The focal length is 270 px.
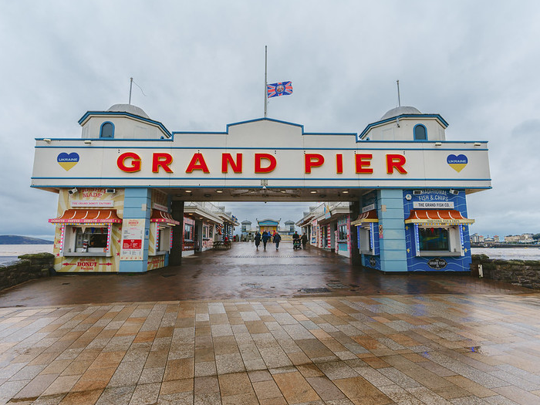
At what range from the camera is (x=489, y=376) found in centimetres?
305

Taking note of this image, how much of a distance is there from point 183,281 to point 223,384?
24.4 feet

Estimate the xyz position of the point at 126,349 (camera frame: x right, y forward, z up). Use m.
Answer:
(-2.08, 3.91, -2.13)

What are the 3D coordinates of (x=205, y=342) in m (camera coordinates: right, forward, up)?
(-0.99, 4.14, -2.16)

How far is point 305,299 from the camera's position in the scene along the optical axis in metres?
6.98

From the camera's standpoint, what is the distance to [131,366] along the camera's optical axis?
3370 millimetres

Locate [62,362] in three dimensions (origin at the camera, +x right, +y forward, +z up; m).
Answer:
(-2.69, 3.52, -2.08)

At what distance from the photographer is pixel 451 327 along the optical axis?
4.81 meters

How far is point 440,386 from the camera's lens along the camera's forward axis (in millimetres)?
2839

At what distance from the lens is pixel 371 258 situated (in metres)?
13.2

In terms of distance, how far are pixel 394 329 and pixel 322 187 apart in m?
8.04

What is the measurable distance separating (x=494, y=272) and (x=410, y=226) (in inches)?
139

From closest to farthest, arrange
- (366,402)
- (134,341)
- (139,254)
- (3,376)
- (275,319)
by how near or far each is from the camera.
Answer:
(366,402)
(3,376)
(134,341)
(275,319)
(139,254)

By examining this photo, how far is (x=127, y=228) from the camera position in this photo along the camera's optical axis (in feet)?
38.8

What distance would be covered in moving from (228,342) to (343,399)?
2.05 metres

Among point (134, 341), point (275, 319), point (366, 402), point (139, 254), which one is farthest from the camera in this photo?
point (139, 254)

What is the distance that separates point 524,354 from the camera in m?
3.64

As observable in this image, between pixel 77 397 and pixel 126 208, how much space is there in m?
10.4

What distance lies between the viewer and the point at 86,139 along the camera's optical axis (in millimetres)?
12023

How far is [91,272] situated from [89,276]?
18.7 inches

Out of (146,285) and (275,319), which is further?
(146,285)

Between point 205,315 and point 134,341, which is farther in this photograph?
point 205,315

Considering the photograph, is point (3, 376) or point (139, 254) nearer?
point (3, 376)
